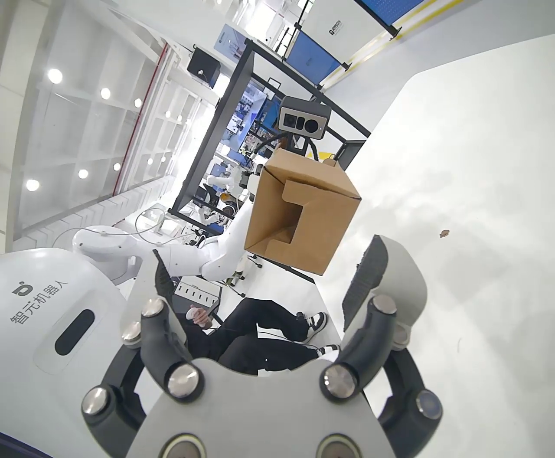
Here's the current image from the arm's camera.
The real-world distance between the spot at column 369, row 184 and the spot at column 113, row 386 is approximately 22.1in.
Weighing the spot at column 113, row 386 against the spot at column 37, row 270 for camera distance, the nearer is the spot at column 113, row 386.
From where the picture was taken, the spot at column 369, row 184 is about 20.1in away.
